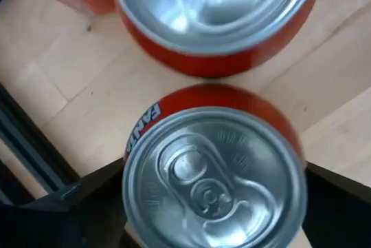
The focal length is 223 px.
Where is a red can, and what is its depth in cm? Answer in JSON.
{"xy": [216, 180], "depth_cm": 7.3}
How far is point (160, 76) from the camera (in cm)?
18.6
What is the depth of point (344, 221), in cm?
6.7
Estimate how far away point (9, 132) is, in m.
0.191
